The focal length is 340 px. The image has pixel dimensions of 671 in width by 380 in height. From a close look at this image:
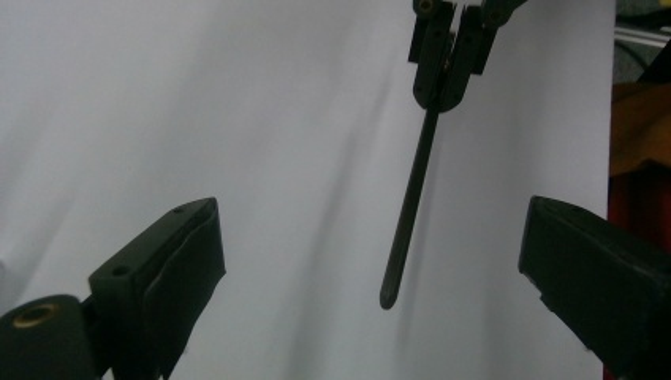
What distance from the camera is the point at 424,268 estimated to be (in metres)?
0.180

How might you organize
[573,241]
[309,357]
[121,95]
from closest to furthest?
[573,241]
[309,357]
[121,95]

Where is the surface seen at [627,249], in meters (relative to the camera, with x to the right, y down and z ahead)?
(0.058, 0.012, 0.068)

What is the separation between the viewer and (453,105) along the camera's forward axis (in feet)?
0.500

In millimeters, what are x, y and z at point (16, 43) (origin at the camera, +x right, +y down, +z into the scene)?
(-216, -99, 232)

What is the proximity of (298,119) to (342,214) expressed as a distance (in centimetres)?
6.6

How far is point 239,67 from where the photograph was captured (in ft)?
0.737

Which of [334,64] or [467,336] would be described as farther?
[334,64]

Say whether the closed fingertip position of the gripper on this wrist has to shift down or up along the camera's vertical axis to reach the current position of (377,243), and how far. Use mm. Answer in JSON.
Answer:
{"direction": "down", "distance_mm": 21}

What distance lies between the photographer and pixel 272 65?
0.225 m

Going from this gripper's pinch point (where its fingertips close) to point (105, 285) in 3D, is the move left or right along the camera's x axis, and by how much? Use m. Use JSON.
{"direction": "left", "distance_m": 0.049}

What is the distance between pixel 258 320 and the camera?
0.562ft

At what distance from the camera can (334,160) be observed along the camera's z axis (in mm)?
202

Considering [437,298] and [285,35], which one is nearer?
[437,298]

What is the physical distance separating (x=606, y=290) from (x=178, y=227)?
0.090m

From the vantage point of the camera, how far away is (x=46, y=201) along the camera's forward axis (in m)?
0.193

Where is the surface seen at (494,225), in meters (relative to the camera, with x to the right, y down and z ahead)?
(0.087, 0.020, 0.188)

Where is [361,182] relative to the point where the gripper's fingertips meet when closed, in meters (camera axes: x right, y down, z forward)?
(0.005, -0.011, 0.083)

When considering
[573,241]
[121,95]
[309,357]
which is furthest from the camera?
[121,95]

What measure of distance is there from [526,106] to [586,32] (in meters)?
0.081

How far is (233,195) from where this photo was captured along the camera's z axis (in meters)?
0.194

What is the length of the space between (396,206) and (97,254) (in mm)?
164

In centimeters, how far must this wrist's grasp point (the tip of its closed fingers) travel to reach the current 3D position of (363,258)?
7.5

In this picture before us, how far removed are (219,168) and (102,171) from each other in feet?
0.226

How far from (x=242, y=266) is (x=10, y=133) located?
0.169 meters

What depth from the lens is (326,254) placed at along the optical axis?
18.3cm
